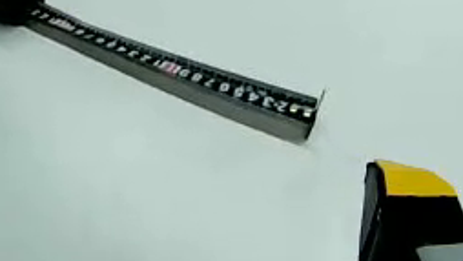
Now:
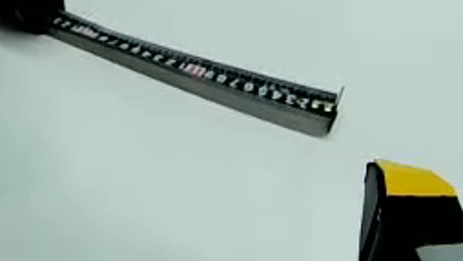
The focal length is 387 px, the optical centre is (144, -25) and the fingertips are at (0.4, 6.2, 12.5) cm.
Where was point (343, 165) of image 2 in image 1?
[320, 172]
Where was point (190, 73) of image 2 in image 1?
[165, 71]
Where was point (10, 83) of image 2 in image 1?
out of view
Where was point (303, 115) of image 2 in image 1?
[280, 119]
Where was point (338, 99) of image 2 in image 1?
[318, 104]
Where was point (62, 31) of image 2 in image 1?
[40, 24]
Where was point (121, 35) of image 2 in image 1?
[97, 29]
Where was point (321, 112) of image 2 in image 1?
[299, 117]
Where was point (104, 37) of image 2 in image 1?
[81, 30]
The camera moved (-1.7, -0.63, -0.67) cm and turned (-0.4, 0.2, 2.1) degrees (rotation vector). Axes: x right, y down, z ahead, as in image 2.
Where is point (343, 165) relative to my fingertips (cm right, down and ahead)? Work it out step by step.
In image 1: (320, 172)
Lens distortion: too large to triangulate
Estimated depth ~ 19.4 cm
Right of the camera ~ 12.2 cm
Down from the camera ~ 11.6 cm
From the fingertips = (right, down, depth) - fingertips = (12.2, 11.6, 19.4) - (0.4, 6.2, 12.5) = (11.8, 5.4, 6.9) cm
If I closed now, would that point be between the fingertips? no
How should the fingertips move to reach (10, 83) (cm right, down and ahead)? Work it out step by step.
In image 1: out of view, so can't triangulate
Estimated depth ~ 27.9 cm
Right of the camera ~ -10.4 cm
Down from the camera ~ 8.3 cm
From the fingertips = (right, down, depth) - fingertips = (-10.4, 8.3, 27.9) - (0.4, 6.2, 12.5) = (-10.8, 2.1, 15.4) cm
If I closed now, would that point be between the fingertips? no
